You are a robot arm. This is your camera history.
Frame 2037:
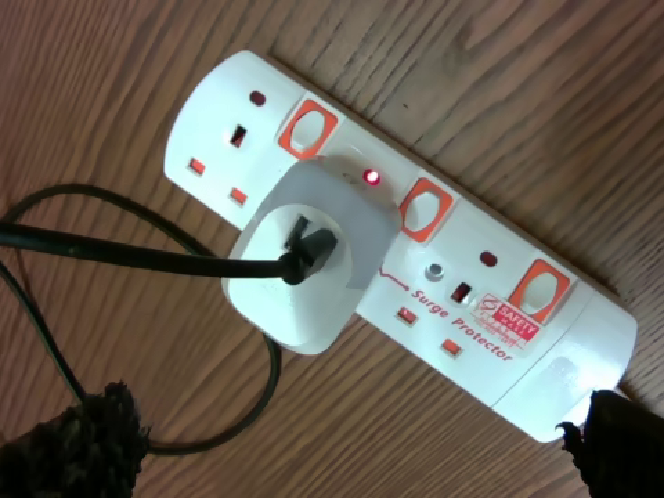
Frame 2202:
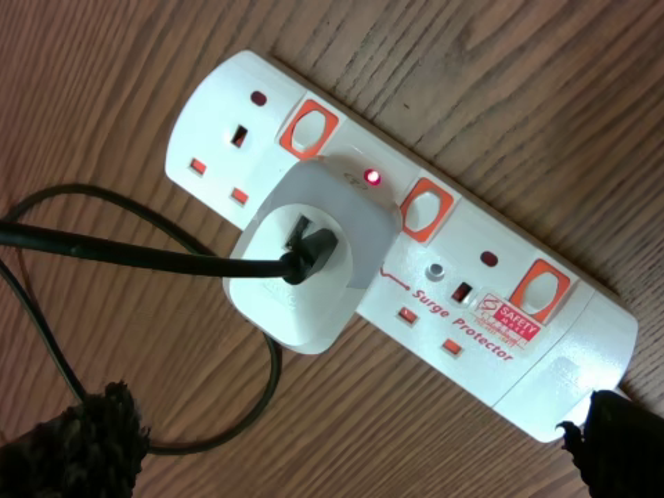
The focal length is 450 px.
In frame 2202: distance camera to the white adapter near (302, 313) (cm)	15.8
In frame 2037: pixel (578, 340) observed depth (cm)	16.2
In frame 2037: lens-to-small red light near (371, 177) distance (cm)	17.3
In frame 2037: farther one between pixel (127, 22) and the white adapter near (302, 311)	pixel (127, 22)
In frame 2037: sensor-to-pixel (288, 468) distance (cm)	26.4
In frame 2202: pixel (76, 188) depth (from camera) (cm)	25.3
